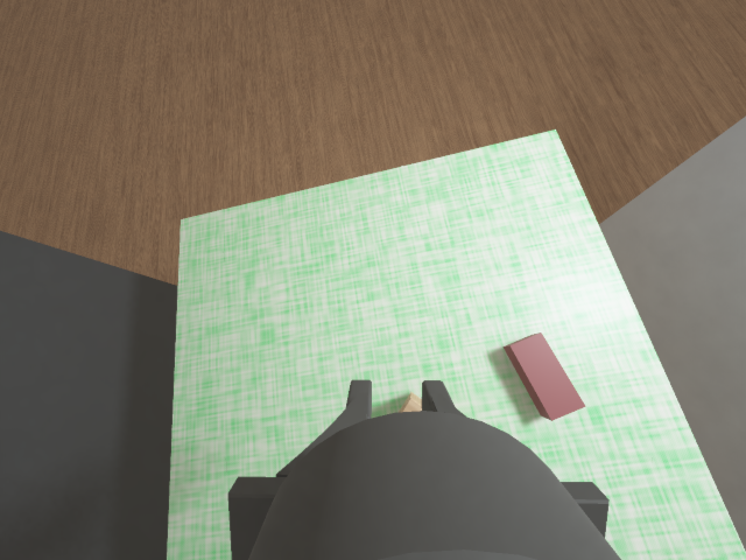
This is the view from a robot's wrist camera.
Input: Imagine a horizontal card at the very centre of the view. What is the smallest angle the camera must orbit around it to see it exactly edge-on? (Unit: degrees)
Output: ~72°
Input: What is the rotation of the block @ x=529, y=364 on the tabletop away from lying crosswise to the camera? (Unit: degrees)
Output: ~68°
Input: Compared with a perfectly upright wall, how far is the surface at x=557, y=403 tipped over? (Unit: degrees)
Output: ~90°
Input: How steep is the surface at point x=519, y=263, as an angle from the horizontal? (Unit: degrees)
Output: ~0°
